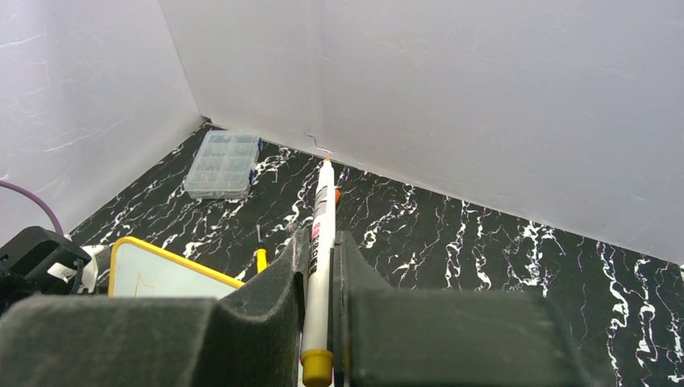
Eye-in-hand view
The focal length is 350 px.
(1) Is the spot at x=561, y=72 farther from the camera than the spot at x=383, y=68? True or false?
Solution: false
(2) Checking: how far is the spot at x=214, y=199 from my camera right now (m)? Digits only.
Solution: 0.764
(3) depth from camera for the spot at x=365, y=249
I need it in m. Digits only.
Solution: 0.667
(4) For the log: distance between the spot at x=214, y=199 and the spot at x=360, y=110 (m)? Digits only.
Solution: 0.373
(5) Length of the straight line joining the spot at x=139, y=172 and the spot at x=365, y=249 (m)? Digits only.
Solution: 0.576
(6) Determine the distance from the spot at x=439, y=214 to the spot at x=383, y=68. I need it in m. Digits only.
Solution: 0.311
